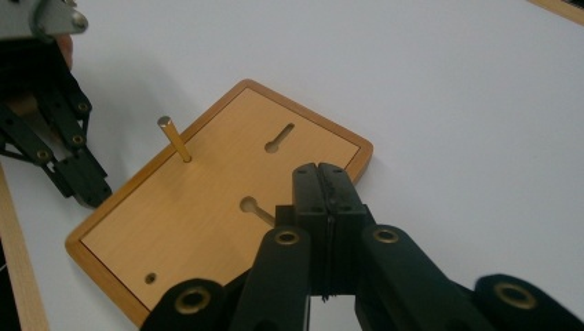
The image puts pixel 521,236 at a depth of 20.2 cm.
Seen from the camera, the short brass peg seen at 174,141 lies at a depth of 19.2 cm.
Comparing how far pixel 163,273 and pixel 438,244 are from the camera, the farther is pixel 438,244.
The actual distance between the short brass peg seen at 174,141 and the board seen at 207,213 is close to 5.1 cm.
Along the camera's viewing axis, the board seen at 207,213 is 18.7 cm out.
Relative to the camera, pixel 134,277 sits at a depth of 16.8 cm.
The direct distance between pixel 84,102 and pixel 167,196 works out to 8.6 cm.
